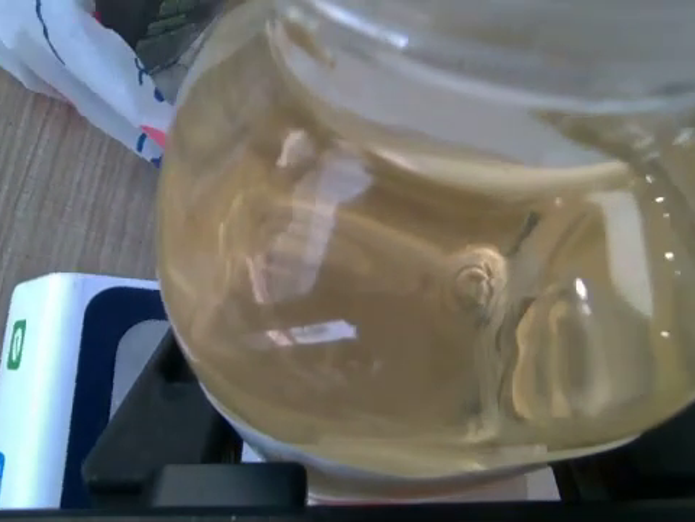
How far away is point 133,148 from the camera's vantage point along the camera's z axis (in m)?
0.22

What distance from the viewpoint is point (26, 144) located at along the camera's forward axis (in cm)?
21.1

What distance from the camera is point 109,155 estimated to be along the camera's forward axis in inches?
9.07

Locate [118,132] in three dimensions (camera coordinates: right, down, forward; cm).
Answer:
(-10.4, -5.8, 20.9)

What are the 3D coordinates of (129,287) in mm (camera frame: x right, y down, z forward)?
(-76, 9, 162)

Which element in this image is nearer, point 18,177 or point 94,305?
point 94,305

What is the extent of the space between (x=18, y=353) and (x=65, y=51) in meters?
0.11

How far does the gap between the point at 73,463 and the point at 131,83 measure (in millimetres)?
132

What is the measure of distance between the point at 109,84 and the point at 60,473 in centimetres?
13.4

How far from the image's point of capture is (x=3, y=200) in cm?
20.3

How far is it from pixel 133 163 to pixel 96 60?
0.08 m

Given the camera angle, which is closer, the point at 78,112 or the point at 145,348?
the point at 145,348

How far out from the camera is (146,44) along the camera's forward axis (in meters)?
0.18

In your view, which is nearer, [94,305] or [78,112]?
[94,305]

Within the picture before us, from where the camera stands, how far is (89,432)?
148 millimetres

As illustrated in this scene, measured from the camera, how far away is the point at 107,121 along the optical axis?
20.4cm

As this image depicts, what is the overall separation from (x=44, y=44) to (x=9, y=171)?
67mm

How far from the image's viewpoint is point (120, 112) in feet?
0.59

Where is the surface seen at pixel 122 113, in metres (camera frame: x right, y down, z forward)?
(-0.088, -0.057, 0.179)

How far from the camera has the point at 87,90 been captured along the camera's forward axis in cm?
18.9

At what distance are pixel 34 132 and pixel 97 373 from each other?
131 mm
